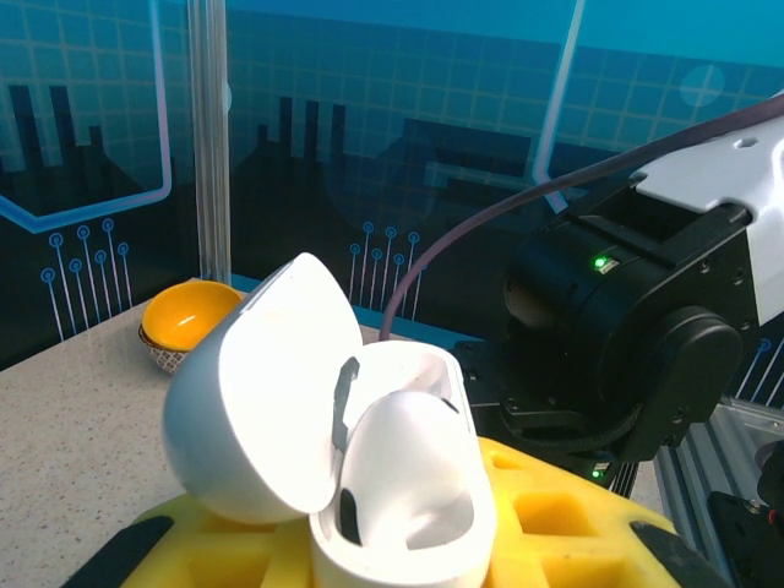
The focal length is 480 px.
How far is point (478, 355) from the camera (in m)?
0.20
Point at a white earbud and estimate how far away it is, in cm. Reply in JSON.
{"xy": [409, 452], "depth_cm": 6.2}
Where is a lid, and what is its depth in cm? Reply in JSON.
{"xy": [292, 337], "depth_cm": 7.0}
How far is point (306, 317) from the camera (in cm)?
7.6
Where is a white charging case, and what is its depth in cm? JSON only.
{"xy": [249, 407], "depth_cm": 5.7}
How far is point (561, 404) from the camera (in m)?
0.17
